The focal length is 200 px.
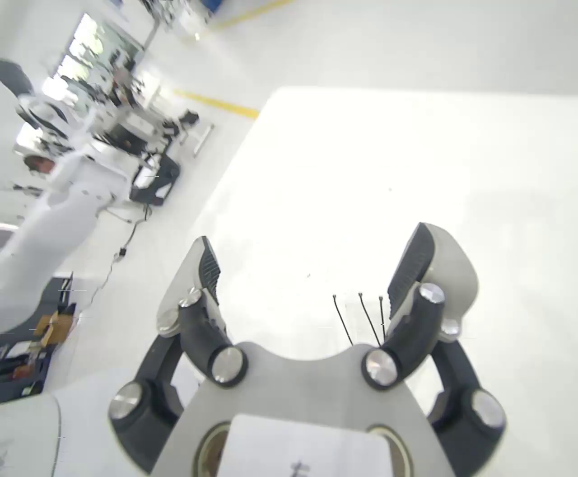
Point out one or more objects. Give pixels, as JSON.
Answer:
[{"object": "zip ties", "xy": [369, 319]}]

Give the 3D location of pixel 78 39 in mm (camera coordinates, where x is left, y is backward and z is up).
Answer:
(4600, -3993, 3702)

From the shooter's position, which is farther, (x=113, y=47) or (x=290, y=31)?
(x=113, y=47)

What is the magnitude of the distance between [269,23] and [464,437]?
135.22 inches

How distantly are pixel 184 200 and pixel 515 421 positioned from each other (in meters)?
2.724

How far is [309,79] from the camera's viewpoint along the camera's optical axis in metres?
1.673

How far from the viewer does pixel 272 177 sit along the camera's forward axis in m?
0.504

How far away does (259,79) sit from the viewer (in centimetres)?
215.4

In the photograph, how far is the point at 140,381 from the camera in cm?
6.3

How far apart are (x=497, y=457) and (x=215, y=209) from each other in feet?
2.219

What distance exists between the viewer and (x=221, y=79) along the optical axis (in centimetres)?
275.2

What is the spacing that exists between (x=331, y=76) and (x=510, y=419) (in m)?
1.877

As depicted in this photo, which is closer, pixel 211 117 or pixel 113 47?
pixel 211 117

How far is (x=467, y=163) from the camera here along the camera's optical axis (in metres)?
0.281

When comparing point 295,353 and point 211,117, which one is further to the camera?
point 211,117

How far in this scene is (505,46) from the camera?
0.919 metres

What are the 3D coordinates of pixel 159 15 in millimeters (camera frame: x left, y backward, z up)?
(3082, -4210, 4358)

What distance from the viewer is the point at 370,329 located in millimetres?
284
